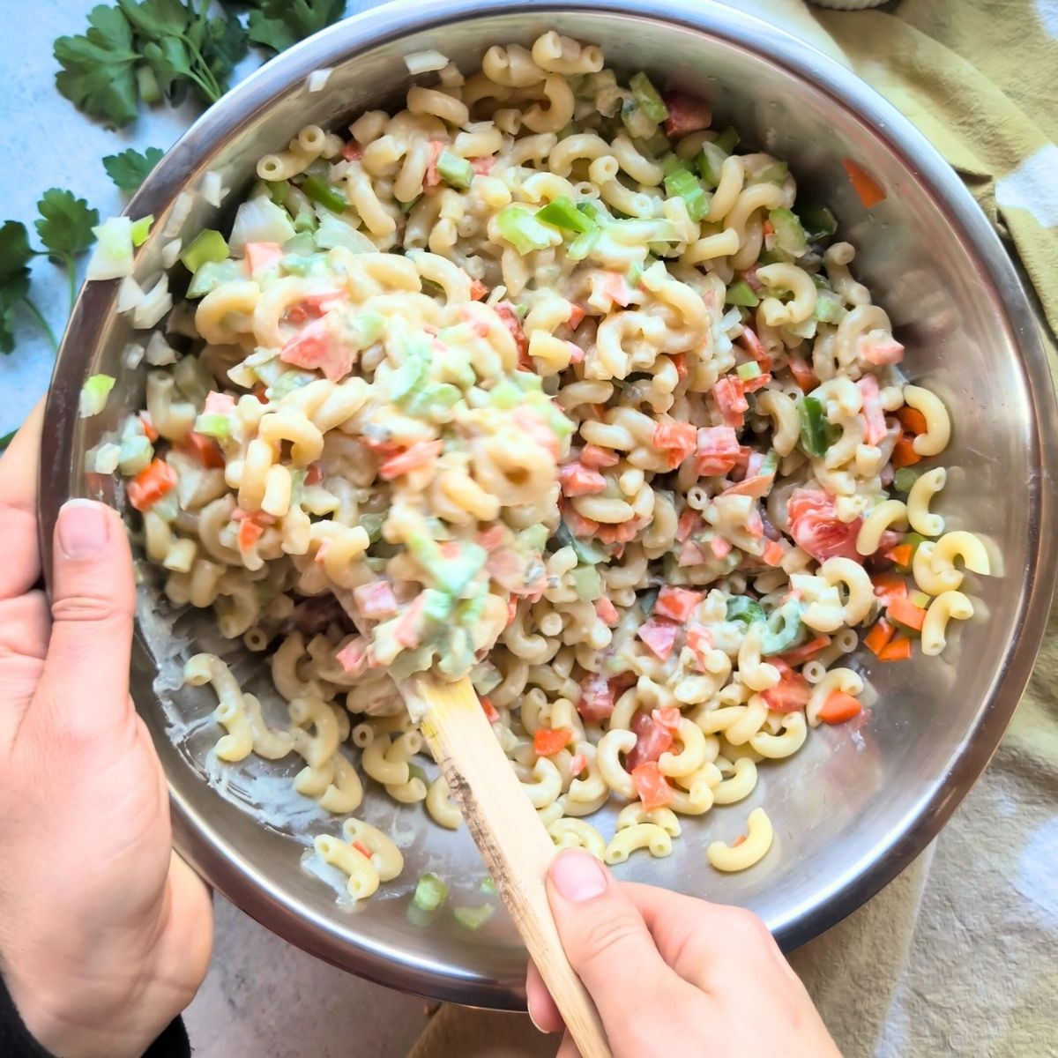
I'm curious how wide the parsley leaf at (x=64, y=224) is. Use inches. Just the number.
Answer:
1.0
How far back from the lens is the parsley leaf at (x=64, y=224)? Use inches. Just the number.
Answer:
20.5
